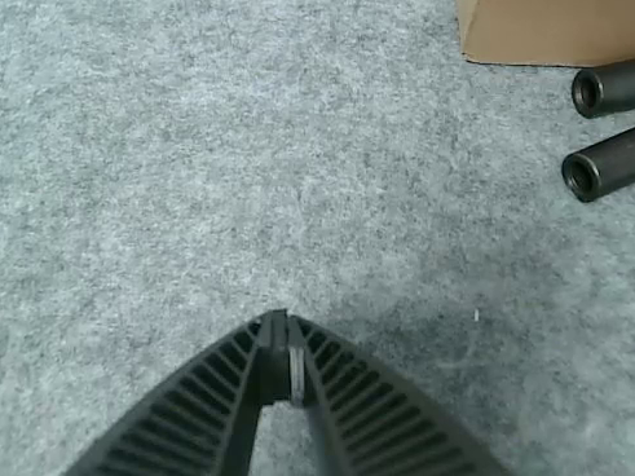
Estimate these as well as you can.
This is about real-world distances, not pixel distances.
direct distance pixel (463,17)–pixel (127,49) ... 0.13 m.
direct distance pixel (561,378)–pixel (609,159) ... 0.07 m.
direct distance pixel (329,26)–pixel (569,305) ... 0.14 m.
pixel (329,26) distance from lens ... 0.24 m.
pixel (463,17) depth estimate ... 0.23 m.
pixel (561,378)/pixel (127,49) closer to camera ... Pixel (561,378).
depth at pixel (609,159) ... 0.19 m.
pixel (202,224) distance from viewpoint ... 0.20 m.
